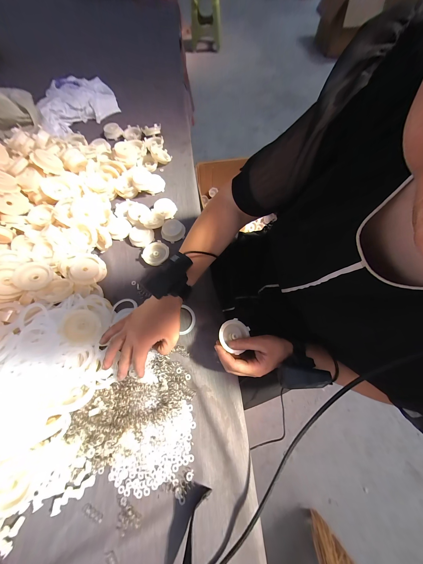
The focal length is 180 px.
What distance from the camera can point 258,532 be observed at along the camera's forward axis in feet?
0.810

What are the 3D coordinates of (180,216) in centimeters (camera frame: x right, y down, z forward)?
(-7.5, -15.7, 43.5)

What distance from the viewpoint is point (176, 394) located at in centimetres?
30.6

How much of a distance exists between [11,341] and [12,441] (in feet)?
0.434

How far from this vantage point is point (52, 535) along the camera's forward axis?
0.817 ft

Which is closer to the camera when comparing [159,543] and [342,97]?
[342,97]

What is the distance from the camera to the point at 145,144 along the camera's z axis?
51.3 centimetres

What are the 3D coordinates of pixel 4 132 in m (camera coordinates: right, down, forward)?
(-0.588, -0.424, 0.518)

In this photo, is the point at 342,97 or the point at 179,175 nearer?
the point at 342,97

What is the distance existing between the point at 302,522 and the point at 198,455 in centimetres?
92.0

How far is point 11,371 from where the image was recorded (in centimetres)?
25.3

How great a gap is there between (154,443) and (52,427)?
0.153m

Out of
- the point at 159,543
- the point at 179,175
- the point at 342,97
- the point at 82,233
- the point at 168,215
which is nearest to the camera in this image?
the point at 342,97

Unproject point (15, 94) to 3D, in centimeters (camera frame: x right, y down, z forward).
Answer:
(-58.0, -55.6, 54.0)

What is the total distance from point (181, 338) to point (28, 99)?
858 millimetres

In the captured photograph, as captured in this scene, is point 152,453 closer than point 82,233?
Yes

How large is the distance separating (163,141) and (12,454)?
0.692 m

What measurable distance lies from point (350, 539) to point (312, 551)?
6.19 inches

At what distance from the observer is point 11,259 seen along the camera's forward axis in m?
0.377

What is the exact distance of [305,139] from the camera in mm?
202

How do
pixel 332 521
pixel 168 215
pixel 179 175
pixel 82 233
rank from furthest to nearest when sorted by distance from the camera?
1. pixel 332 521
2. pixel 179 175
3. pixel 168 215
4. pixel 82 233

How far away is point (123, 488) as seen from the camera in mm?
268

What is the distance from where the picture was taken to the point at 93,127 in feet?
1.943
